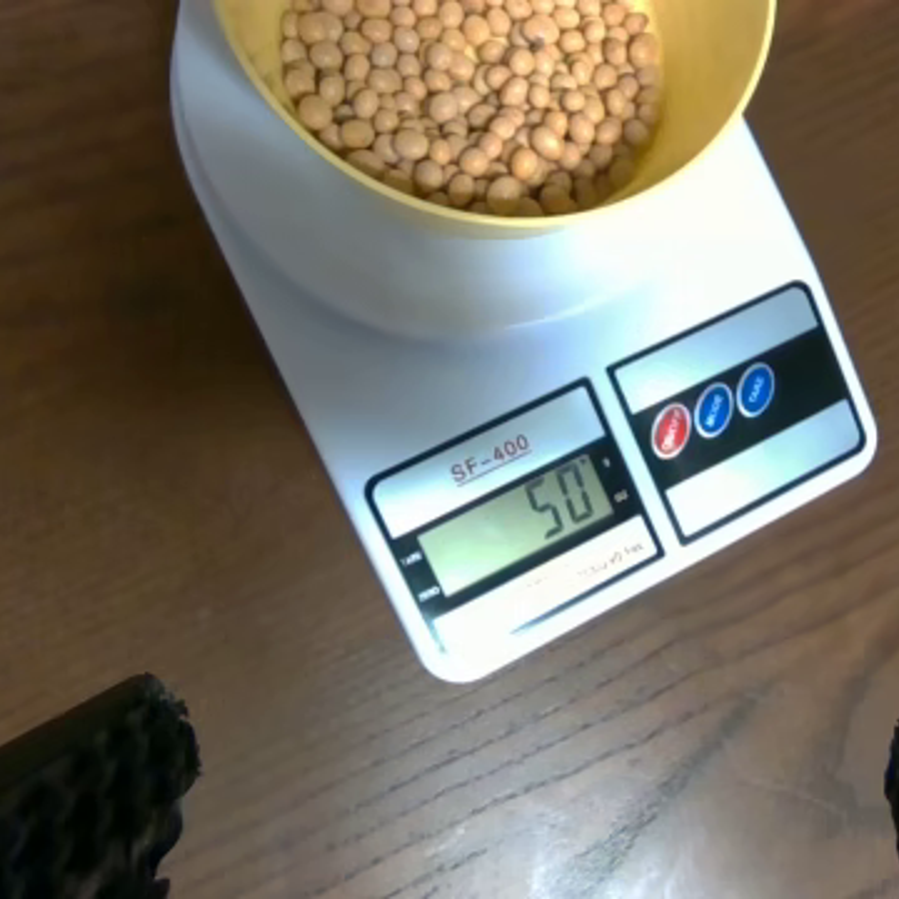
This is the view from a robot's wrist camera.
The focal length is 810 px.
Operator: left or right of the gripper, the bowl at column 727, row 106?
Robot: right
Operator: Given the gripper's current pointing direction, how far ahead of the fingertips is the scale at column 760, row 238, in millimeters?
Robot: 172 millimeters
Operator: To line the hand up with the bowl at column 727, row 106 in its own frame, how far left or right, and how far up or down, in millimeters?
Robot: 39 millimeters right, then 62 millimeters up
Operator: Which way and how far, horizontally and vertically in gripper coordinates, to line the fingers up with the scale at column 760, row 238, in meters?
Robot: 0.062 meters right, then 0.023 meters up
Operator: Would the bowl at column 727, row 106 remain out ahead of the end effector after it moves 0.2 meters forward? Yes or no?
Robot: no
